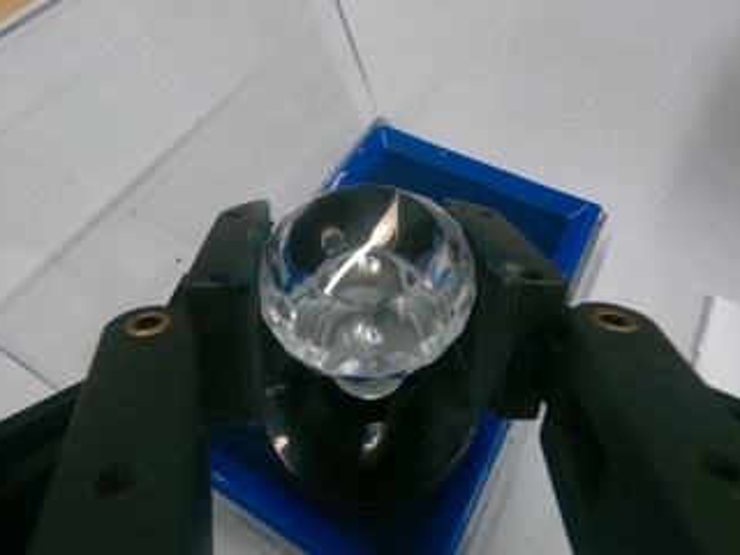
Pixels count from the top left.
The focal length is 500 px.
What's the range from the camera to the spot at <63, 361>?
15.0 cm
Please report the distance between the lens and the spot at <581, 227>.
16.5 cm
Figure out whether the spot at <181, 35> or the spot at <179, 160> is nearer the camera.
the spot at <179, 160>
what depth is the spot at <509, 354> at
8.4 cm
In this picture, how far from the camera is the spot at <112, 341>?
7.0 cm
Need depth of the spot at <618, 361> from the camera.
7.0 cm
